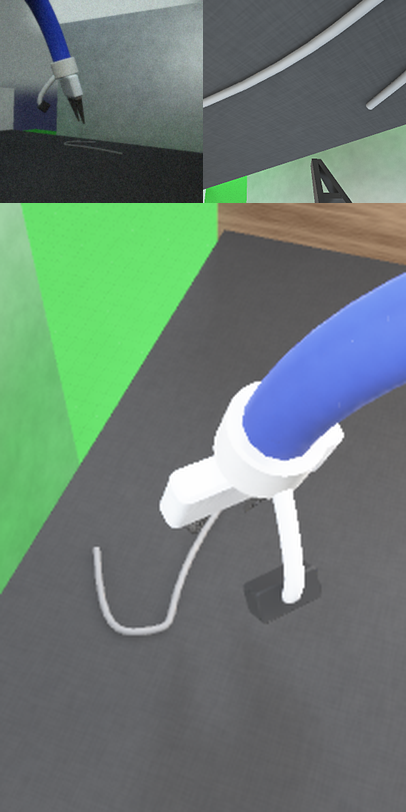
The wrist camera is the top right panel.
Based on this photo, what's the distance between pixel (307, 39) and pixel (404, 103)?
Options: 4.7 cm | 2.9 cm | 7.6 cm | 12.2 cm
12.2 cm

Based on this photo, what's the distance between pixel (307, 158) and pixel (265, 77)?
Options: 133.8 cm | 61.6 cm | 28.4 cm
61.6 cm

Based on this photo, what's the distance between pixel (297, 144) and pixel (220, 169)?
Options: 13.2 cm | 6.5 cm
13.2 cm

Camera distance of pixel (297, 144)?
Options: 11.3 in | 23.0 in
11.3 in

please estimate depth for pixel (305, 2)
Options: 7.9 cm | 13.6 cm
13.6 cm

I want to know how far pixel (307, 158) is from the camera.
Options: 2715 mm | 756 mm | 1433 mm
756 mm

